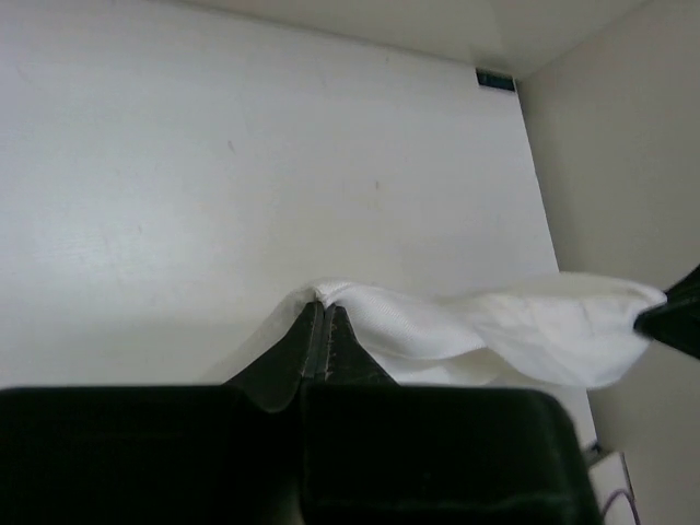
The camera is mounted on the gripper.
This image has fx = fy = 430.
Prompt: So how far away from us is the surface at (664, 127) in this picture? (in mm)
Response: 666 millimeters

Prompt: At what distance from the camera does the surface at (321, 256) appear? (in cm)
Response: 52.4 centimeters

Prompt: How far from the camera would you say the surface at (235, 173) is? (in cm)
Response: 48.2 centimeters

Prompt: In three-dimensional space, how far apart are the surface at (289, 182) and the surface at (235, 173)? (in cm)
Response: 6.6 centimeters

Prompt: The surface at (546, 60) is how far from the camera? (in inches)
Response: 30.4 inches

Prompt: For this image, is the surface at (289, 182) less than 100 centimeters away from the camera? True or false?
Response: True

